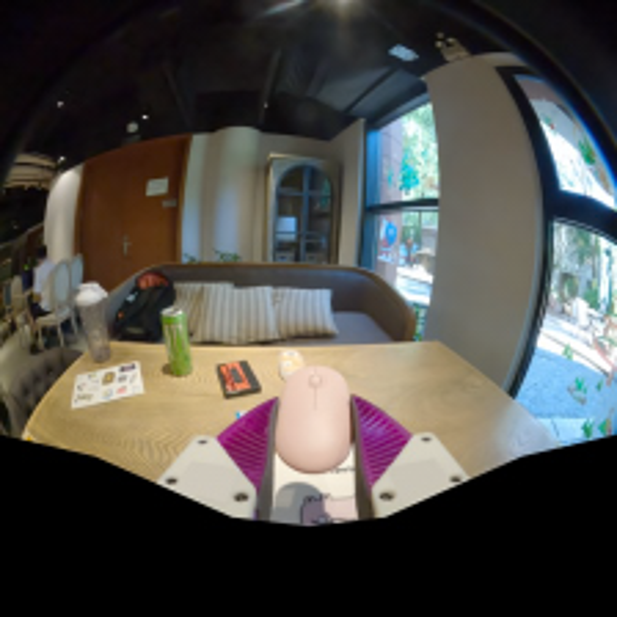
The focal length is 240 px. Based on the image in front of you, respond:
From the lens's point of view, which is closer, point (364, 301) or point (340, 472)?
point (340, 472)

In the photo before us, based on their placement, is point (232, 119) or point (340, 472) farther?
point (232, 119)

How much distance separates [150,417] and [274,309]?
1013 mm

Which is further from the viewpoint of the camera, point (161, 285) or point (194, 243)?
point (194, 243)

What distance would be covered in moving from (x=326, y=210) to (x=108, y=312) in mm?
2477

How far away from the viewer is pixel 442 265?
1.218 m

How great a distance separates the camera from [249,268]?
1.523 metres

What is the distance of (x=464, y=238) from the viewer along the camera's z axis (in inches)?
40.45

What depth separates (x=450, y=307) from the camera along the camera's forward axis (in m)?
1.167

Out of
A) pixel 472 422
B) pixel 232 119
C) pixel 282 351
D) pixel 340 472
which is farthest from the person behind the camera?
pixel 232 119

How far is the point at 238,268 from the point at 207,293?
11.31 inches

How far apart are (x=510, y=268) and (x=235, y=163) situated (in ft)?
9.906

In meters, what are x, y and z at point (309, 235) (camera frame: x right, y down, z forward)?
(0.011, -0.828, 2.679)

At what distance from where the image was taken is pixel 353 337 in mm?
1215

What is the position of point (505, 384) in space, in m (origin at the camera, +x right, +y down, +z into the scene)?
(0.869, 0.338, 0.745)

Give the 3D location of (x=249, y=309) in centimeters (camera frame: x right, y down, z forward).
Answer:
(-32.3, 1.1, 128.2)

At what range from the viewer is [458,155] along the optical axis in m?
0.930

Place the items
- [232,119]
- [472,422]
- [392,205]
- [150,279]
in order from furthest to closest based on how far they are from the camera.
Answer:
1. [232,119]
2. [392,205]
3. [150,279]
4. [472,422]

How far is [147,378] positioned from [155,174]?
123.98 inches

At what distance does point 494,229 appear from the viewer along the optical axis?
2.682 ft

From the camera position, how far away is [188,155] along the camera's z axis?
2.310 m

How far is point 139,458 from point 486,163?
1564 mm

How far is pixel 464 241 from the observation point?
3.384 ft
